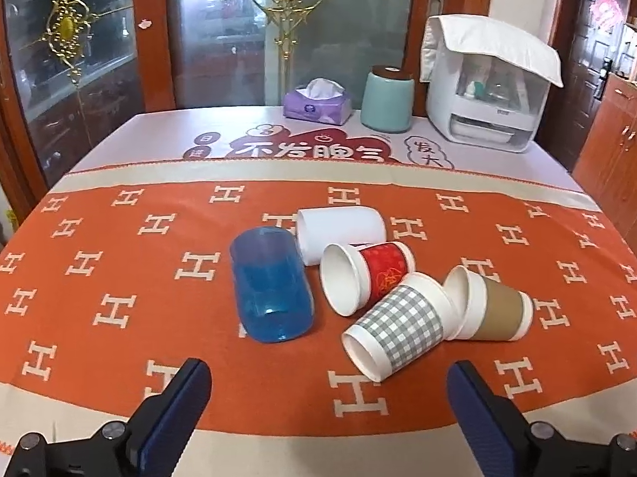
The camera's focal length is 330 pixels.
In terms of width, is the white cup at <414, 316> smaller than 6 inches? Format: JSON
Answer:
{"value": true}
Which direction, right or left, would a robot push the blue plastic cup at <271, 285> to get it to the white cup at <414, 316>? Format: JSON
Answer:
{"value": "right"}
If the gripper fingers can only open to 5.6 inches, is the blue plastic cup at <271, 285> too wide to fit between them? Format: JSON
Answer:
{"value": false}
